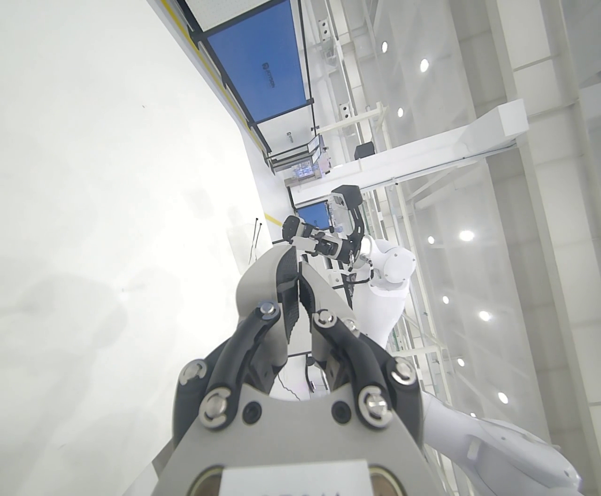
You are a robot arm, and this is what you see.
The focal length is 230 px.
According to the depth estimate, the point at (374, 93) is 17.0 ft from the camera.
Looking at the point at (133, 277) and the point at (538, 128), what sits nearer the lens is the point at (133, 277).
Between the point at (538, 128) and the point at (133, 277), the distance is 14.6 ft.
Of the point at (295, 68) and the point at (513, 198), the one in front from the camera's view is the point at (295, 68).
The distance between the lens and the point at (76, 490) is 0.4 ft.
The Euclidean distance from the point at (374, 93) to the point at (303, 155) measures 10.6 ft.
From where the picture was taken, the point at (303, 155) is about 12.2 ft away.
